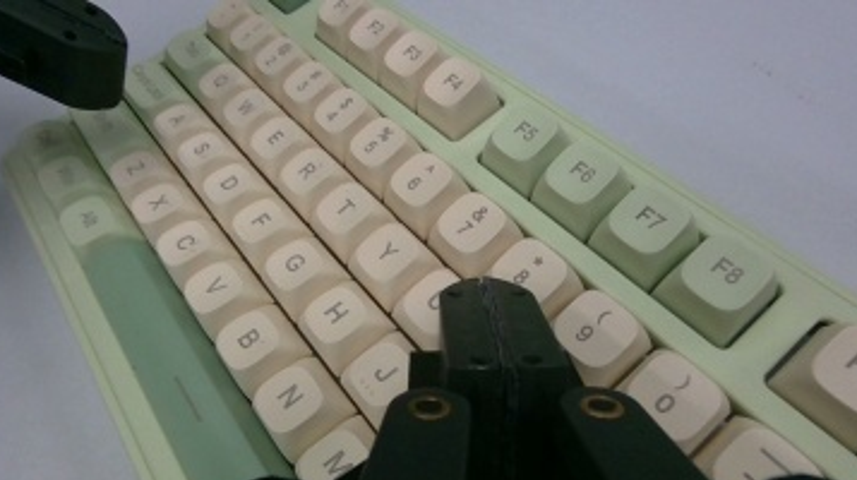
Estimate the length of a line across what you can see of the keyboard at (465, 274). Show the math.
Real span ≈ 19.8 cm
Opposite edges: (50, 272), (821, 276)
Span in pixels = sqrt((821 - 50)^2 + (276 - 272)^2) = 771 px
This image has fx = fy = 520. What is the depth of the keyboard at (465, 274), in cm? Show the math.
Depth = focal length * real span / span in pixels = 520 * 19.8 / 771 = 13.4 cm
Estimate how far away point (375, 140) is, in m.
0.142
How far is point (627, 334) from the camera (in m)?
0.104
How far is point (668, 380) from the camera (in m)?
0.098
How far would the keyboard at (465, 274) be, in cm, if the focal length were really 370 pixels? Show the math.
Depth = focal length * real span / span in pixels = 370 * 19.8 / 771 = 9.5 cm
